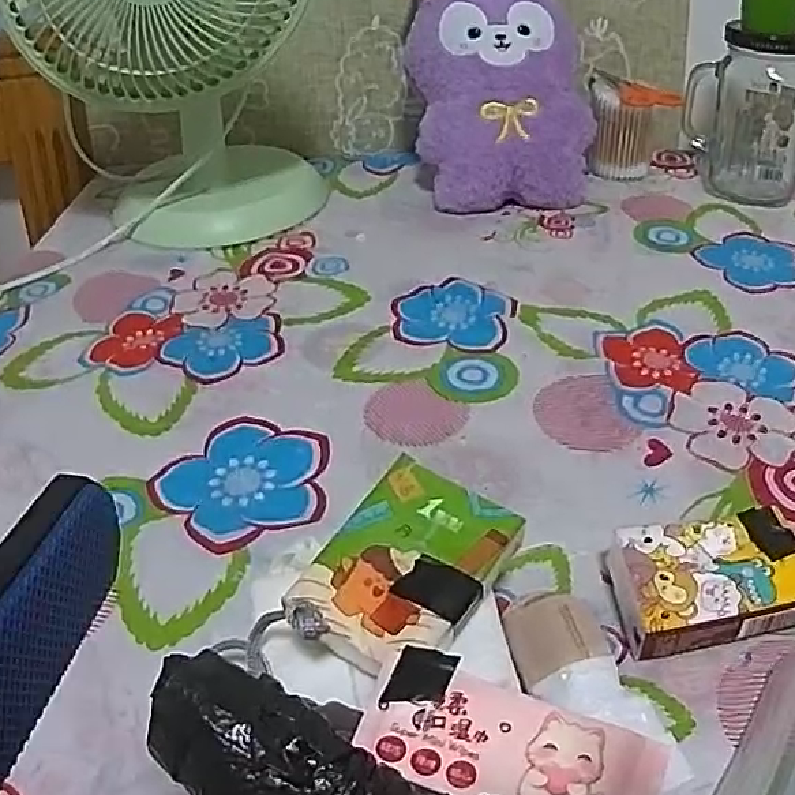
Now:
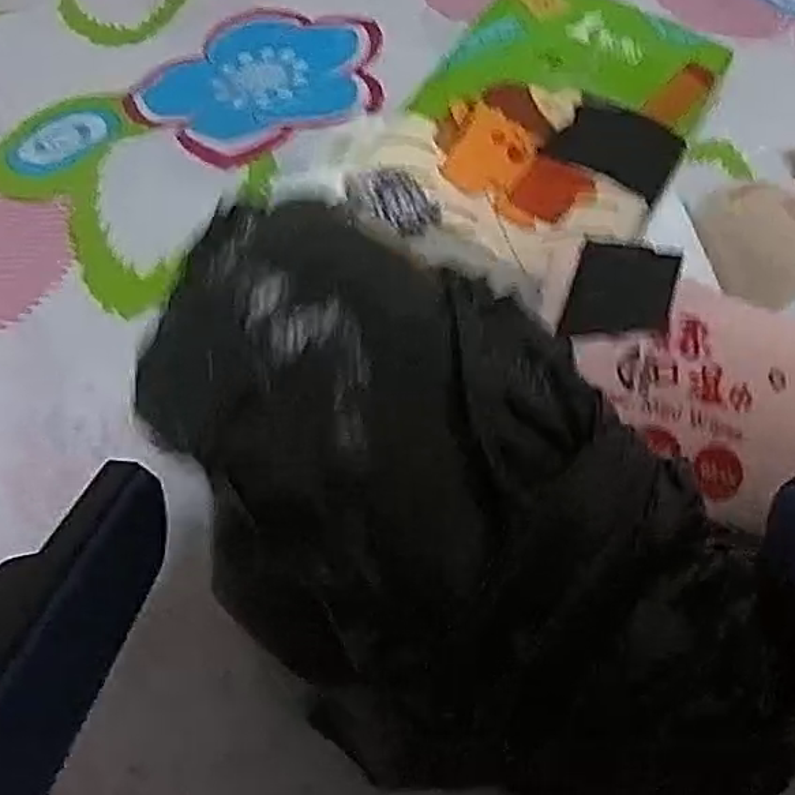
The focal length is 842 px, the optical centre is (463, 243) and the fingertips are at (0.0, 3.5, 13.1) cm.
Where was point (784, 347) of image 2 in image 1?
[514, 710]
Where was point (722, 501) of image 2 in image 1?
[462, 788]
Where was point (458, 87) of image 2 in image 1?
[347, 548]
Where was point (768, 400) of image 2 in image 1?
[498, 738]
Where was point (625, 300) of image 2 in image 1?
[421, 682]
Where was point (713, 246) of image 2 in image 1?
[511, 634]
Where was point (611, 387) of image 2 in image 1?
[406, 729]
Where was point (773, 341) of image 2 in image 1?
[507, 708]
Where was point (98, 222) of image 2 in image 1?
[132, 582]
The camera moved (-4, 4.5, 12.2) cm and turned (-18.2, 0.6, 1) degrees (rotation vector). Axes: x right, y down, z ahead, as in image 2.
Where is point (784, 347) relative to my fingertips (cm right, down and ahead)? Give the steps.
Same point in image 1: (514, 710)
Lens distortion: large, but it mostly cancels out here
Corrected for the turn = (514, 710) rotated by (18.2, -0.6, -1) degrees = (505, 403)
Disparity in x = 505 − 784 = -279 px
Pixels from centre = 505 − 463 = 42 px
Depth = (focal length × move right − pixels from centre × move ahead) ÷ disparity = (842 × (-4) − 42 × 12.2) ÷ (-279) = (-3368 − 512.4) ÷ (-279) = -3880.4 ÷ (-279) = 13.9 cm
Right of the camera ≈ 5.6 cm
Down from the camera ≈ 1.8 cm
From the fingertips = (right, down, depth) − fingertips = (5.6, 1.8, 13.9) − (0.0, 3.5, 13.1) = (5.6, -1.7, 0.8) cm
Between the fingers? no
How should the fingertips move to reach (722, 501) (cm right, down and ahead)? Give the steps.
Same point in image 1: (462, 788)
Lens distortion: large, but it mostly cancels out here
Corrected for the turn = (462, 788) rotated by (18.2, -0.6, -1) degrees = (460, 464)
Disparity in x = 460 − 722 = -262 px
Pixels from centre = 460 − 463 = -3 px
Depth = (focal length × move right − pixels from centre × move ahead) ÷ disparity = (842 × (-4) − (-3) × 12.2) ÷ (-262) = (-3368 − (-36.6)) ÷ (-262) = -3331.4 ÷ (-262) = 12.7 cm
Right of the camera ≈ 4.2 cm
Down from the camera ≈ 4.2 cm
From the fingertips = (right, down, depth) − fingertips = (4.2, 4.2, 12.7) − (0.0, 3.5, 13.1) = (4.2, 0.7, -0.4) cm
Between the fingers? maybe
